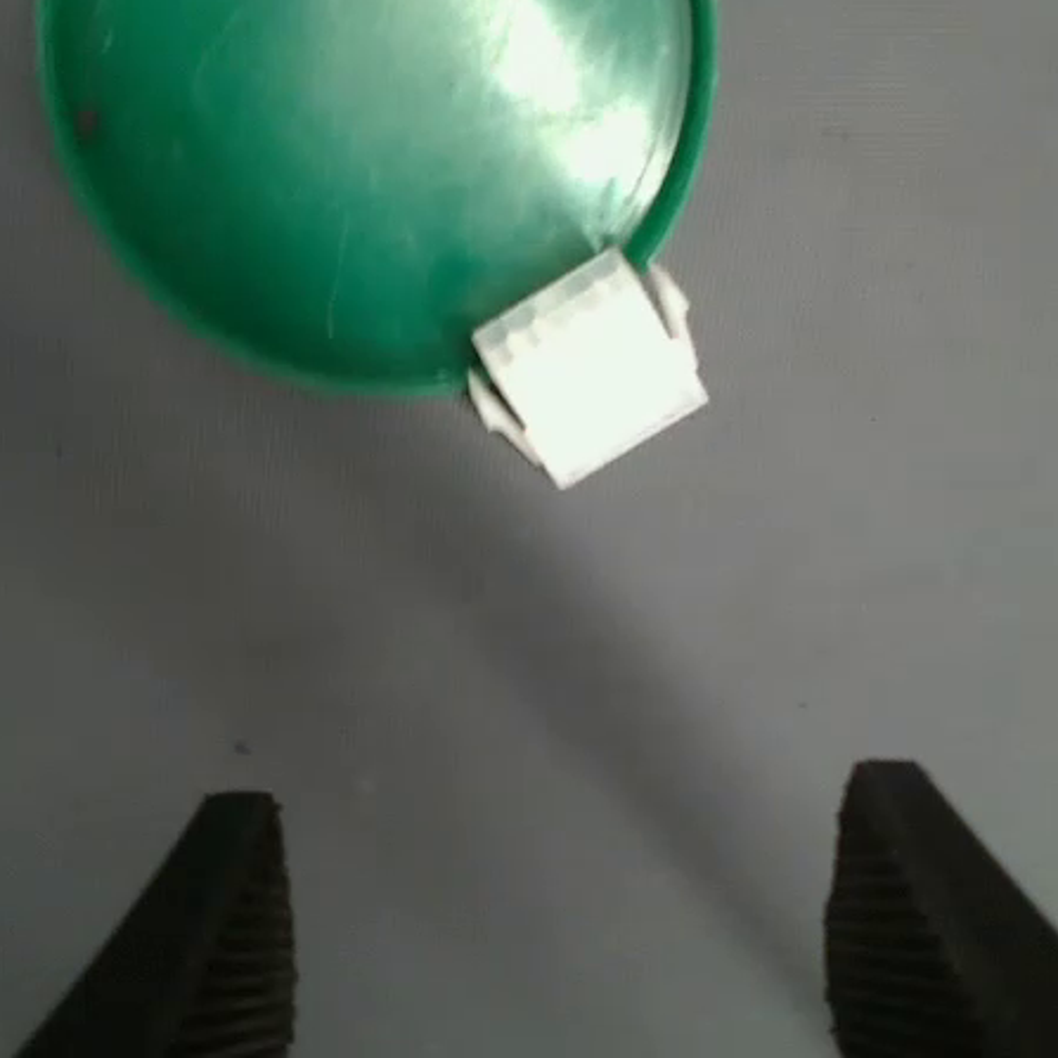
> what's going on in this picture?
a small white plastic piece with side clips sits over the rim of a shiny round green object on a grey surface, with two dark ridged gripper fingers at the bottom.
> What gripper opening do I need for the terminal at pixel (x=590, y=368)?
3.0 centimetres
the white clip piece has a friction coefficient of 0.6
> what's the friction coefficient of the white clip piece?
0.6
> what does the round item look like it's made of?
it looks like shiny plastic.
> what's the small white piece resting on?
the edge of the round green thing
